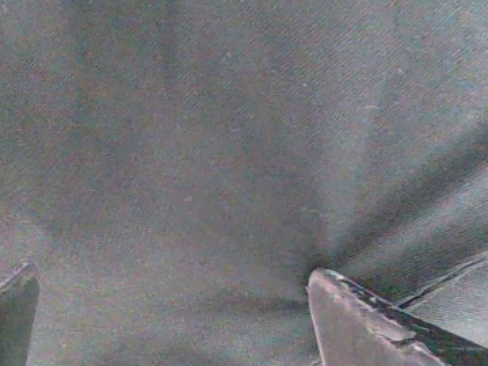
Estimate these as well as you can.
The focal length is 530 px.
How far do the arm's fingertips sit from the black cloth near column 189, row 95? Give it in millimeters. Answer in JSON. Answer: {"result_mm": 53}
